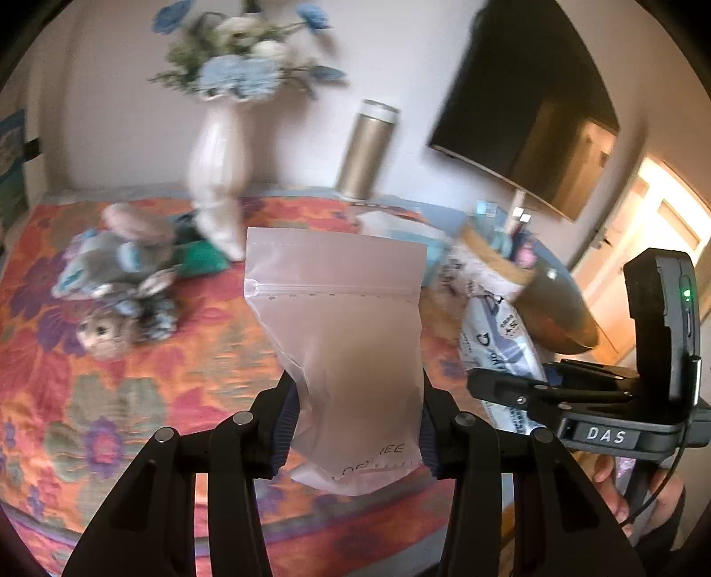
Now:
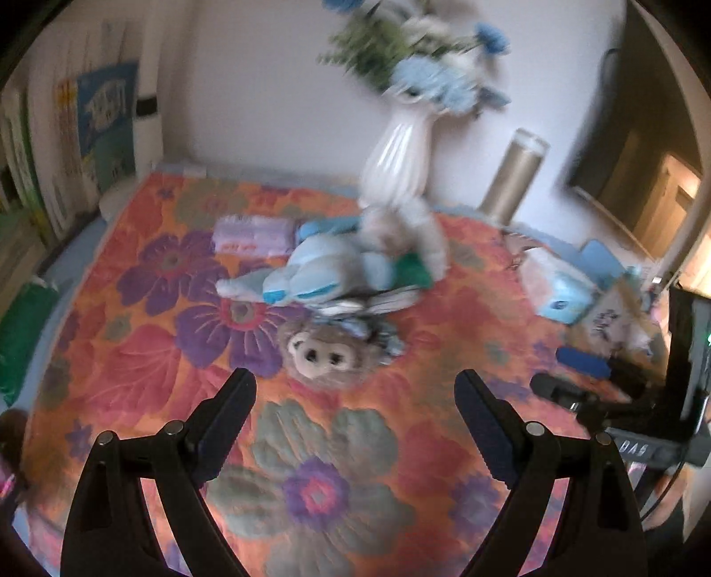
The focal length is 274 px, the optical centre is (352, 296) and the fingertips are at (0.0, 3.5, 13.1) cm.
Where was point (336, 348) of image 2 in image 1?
[103, 324]
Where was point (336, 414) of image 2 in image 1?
[121, 382]
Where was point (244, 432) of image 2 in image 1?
[65, 398]
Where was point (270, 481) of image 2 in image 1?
[78, 435]
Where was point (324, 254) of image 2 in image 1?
[87, 251]
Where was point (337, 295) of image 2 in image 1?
[91, 280]
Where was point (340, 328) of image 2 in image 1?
[112, 308]
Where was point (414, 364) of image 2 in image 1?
[194, 338]
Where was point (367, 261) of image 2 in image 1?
[121, 250]
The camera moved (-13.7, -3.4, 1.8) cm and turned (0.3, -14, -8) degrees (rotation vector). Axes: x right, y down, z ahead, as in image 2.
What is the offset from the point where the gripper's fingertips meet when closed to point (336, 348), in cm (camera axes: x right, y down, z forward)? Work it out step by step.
Same point in image 1: (103, 324)
Lens distortion: too large to triangulate
Depth by eye ≈ 15.9 cm
Right of the camera = (x − centre x) × depth ÷ focal length = (336 − 352) × 15.9 ÷ 274 = -0.9 cm
Down from the camera = (y − centre y) × depth ÷ focal length = (348 − 296) × 15.9 ÷ 274 = 3.0 cm
Offset = (right, down, depth) − fingertips = (-0.9, 3.0, 15.9) − (0.0, 3.5, 13.1) = (-0.9, -0.5, 2.8) cm
Is that point where the fingertips would close? no
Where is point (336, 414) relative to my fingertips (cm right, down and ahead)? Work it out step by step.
Same point in image 1: (121, 382)
Lens distortion: too large to triangulate
Depth by eye ≈ 17.1 cm
Right of the camera ≈ -1.1 cm
Down from the camera ≈ 7.9 cm
Offset = (right, down, depth) − fingertips = (-1.1, 7.9, 17.1) − (0.0, 3.5, 13.1) = (-1.1, 4.4, 4.0) cm
Is that point where the fingertips would close? no
